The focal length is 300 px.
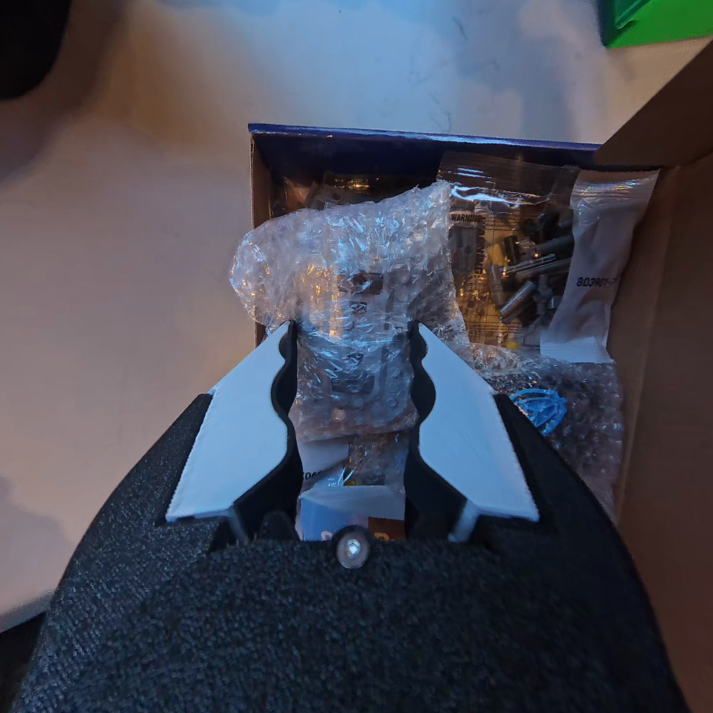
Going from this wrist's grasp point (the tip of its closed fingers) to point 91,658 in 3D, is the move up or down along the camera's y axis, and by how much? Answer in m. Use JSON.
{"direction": "down", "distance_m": 0.057}

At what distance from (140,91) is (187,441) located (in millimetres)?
225

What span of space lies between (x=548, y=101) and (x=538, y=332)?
161mm

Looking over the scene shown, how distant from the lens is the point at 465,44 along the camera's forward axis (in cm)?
19.3

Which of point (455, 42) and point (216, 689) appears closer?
point (216, 689)

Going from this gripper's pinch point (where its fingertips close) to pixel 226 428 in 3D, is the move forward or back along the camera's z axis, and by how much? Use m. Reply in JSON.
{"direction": "back", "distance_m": 0.073}

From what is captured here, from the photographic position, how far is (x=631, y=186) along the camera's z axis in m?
0.155

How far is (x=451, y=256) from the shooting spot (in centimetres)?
16.4

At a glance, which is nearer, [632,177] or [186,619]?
[186,619]

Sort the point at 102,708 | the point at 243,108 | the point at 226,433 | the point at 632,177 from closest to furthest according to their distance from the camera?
the point at 102,708 < the point at 226,433 < the point at 632,177 < the point at 243,108

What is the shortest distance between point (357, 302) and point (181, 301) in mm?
137

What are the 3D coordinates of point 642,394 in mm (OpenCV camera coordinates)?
(153, 21, 160)

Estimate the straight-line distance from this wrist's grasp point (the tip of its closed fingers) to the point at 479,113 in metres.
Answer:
0.176

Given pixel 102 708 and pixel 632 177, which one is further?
pixel 632 177

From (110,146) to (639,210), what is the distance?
30.3 cm

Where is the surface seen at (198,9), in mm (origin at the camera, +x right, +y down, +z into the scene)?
(-93, -204, 175)

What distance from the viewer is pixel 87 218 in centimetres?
18.6

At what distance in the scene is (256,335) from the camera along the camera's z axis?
0.177 meters

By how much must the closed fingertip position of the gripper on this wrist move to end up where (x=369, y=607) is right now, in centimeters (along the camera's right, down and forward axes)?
(0.2, 5.2, -10.8)

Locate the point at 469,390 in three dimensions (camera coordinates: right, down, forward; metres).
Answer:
(0.035, 0.011, 0.094)

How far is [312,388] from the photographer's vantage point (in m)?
0.144

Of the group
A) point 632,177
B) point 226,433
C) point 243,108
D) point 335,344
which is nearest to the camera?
point 226,433

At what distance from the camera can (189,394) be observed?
0.689ft

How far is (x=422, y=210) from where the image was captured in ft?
0.419

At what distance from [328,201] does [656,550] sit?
25.2 centimetres

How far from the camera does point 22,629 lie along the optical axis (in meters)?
0.214

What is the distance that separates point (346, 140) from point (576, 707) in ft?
0.587
